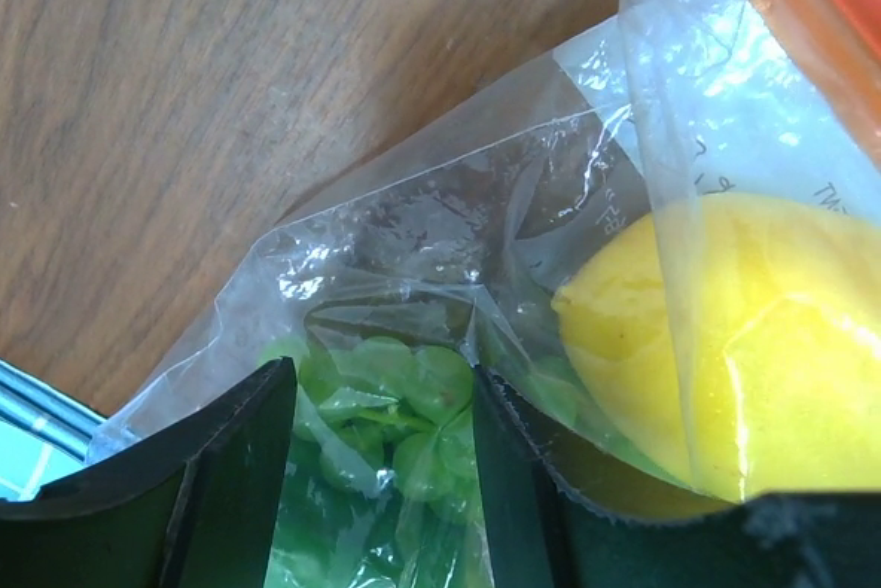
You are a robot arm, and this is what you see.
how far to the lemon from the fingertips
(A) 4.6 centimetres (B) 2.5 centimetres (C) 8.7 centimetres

C

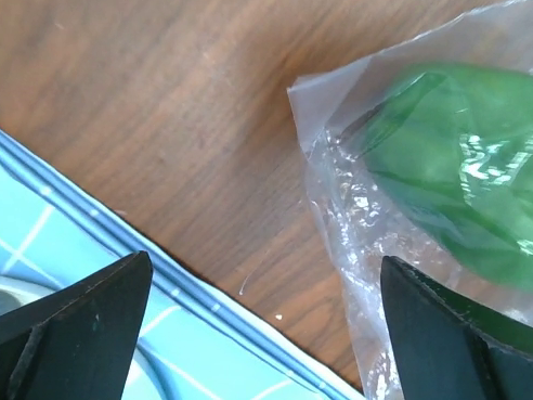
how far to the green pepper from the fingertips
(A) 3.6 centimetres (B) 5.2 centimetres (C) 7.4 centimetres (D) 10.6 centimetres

D

